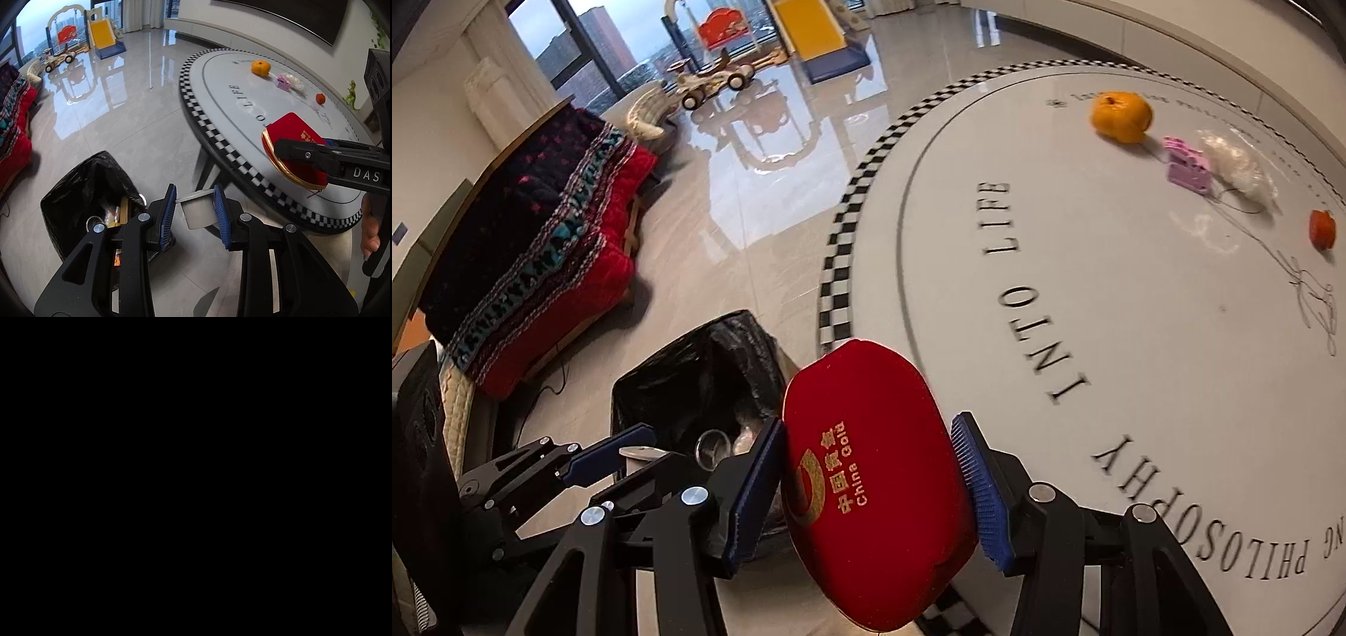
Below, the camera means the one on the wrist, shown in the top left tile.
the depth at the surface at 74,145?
Roughly 61.9 centimetres.

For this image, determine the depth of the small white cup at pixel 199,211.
It's roughly 10.2 centimetres from the lens.

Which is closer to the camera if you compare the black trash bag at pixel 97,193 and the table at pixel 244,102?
Closer: the table

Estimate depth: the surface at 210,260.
45.4 centimetres or so.

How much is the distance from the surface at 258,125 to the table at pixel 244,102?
About 6.3 centimetres.

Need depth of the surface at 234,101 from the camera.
That's 28.2 centimetres.

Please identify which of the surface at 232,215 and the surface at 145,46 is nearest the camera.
That would be the surface at 232,215.

